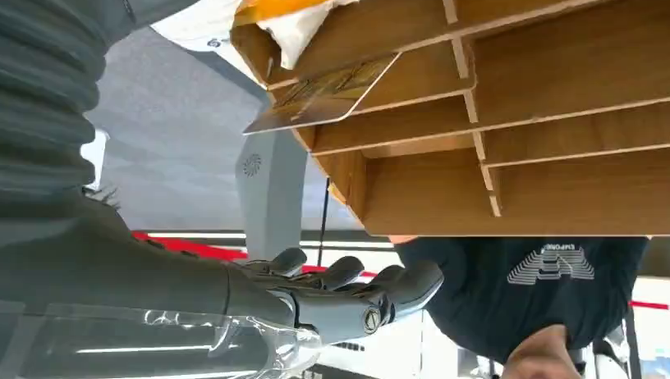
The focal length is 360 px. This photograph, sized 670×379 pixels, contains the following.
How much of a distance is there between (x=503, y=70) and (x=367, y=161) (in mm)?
133

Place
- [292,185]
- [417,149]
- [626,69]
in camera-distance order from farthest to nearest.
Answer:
[292,185] > [417,149] > [626,69]

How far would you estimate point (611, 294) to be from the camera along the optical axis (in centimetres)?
77.0

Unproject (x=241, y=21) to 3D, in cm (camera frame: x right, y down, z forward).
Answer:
(-4.6, -8.3, 17.5)

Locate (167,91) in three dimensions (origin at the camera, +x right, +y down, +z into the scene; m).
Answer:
(-0.956, -0.558, 2.008)

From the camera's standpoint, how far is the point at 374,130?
0.206m

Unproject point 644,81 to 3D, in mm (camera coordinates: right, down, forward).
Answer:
(125, -44, 144)

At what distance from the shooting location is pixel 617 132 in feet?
0.538

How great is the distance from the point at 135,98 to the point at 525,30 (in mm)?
2380

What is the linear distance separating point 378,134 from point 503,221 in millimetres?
100

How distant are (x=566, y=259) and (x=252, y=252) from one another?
95.6cm

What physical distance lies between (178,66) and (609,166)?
1.892 meters

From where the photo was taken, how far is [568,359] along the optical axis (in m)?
0.727

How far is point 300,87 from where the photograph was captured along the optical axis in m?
0.172

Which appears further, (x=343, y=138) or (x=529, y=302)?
(x=529, y=302)

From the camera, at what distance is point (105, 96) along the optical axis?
2.110 m

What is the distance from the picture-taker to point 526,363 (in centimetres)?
71.3

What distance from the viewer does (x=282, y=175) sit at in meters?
1.378

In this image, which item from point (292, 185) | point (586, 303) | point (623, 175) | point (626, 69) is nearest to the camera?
point (626, 69)

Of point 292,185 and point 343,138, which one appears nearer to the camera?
point 343,138

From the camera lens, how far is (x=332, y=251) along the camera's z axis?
249.01 inches

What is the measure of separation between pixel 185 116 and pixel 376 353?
4.595 m

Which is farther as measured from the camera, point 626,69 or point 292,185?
point 292,185
